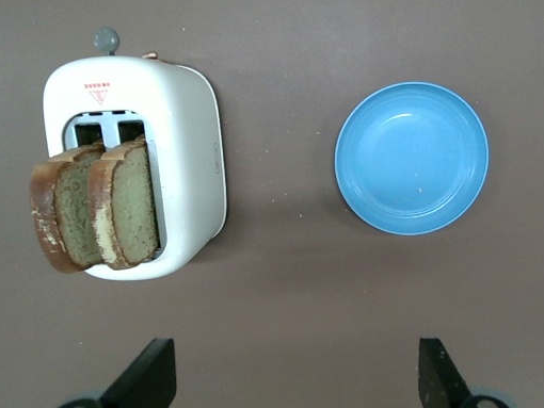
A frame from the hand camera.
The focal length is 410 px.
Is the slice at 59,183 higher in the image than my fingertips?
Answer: yes
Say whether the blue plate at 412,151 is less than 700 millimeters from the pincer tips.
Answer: yes
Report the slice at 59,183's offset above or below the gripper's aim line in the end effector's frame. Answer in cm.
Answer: up by 5.3 centimeters
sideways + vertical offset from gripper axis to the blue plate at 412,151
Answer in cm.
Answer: right by 12.5 centimeters, up by 8.0 centimeters
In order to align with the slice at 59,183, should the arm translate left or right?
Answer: left
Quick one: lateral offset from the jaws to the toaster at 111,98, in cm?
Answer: left by 18.8 centimeters
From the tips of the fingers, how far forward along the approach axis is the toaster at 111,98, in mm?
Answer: 229 millimeters
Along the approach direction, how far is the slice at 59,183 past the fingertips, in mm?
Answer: 175 millimeters
